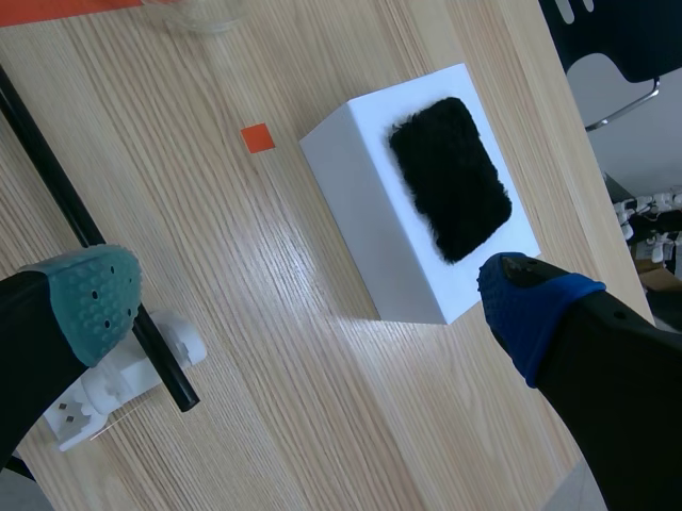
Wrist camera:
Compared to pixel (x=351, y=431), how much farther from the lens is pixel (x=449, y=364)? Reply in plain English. 2.0 inches more distance.
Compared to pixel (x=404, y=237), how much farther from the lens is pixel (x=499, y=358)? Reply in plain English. 5.2 inches more distance.
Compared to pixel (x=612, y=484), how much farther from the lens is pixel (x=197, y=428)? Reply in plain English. 7.6 inches more distance.
